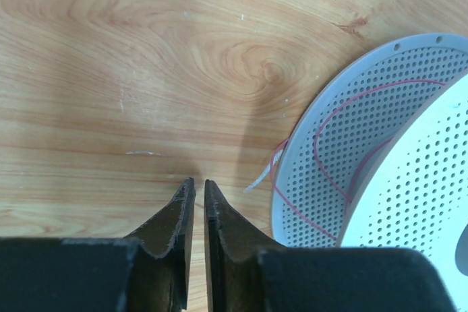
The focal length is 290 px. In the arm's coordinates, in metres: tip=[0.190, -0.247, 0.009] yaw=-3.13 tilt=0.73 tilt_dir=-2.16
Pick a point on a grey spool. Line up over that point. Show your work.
Grey spool: at (428, 56)
Spot straight below the gripper: (194, 183)
Error right in the picture ≈ 0.149 m
Error up in the picture ≈ 0.067 m
Picture right, in the arm's axes = (cos(yaw), sin(yaw)) = (cos(-3.13), sin(-3.13)) = (-1.000, -0.012)
Picture up, in the arm's axes = (-sin(yaw), cos(yaw)) = (0.012, -1.000)
Move = error right × picture right + error up × picture up = 0.149 × (-1.000, -0.012) + 0.067 × (0.012, -1.000) = (-0.148, -0.069) m
Target = tip + move = (0.190, -0.247) + (-0.148, -0.069) = (0.042, -0.316) m
Length of the move = √((-0.148)² + (-0.069)²) = 0.163 m
Lined up to begin with (within 0.02 m)? 0.163 ≥ 0.02, so no
